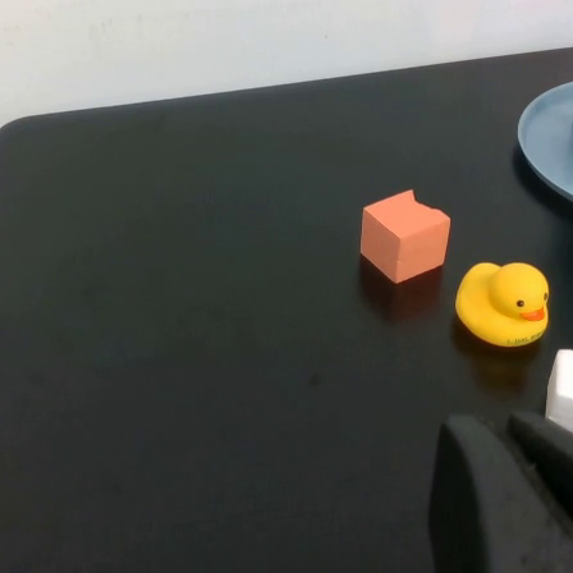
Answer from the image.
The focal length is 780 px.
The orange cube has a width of 6.0 cm.
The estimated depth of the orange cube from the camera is 47.4 cm.
